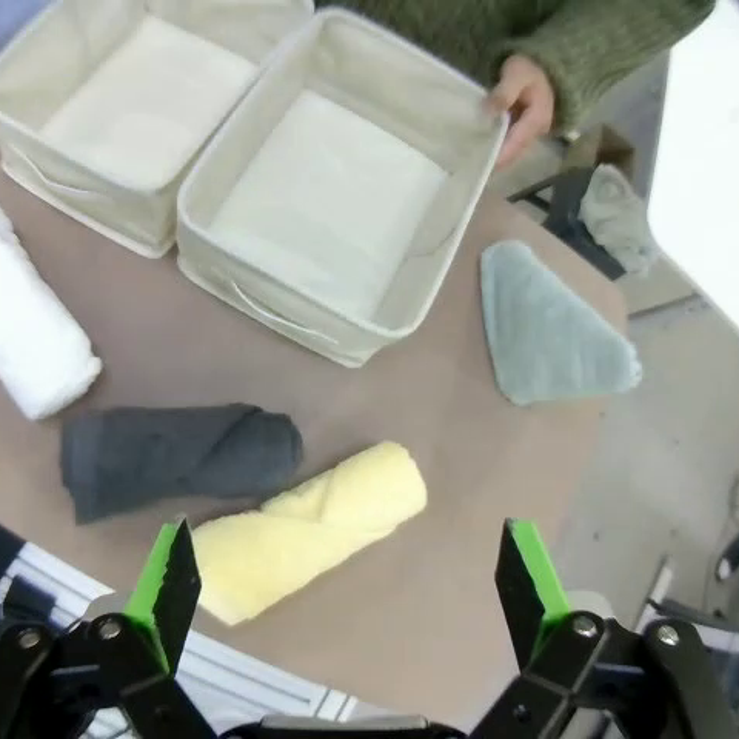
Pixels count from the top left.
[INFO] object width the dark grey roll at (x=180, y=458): 0.076 meters.
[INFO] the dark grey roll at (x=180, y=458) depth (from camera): 0.444 meters.
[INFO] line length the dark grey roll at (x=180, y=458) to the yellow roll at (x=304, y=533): 0.120 meters.
